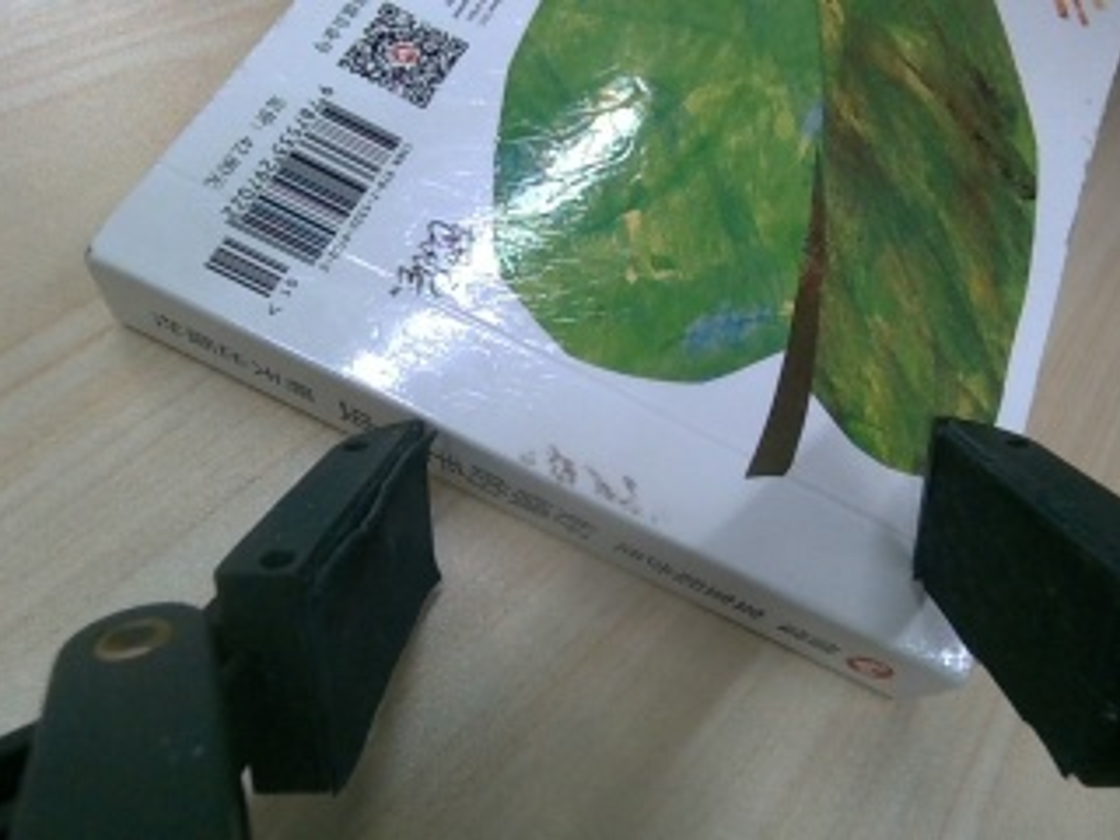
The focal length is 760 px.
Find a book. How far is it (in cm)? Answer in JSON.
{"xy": [645, 236], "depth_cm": 12.1}
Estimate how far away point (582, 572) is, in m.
0.111
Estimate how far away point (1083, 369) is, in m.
0.161
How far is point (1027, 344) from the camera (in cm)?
13.0
